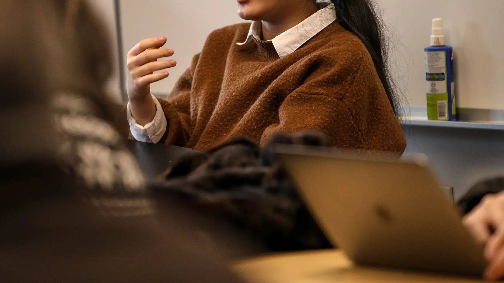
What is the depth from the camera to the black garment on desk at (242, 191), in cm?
195.1
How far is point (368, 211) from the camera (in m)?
1.678
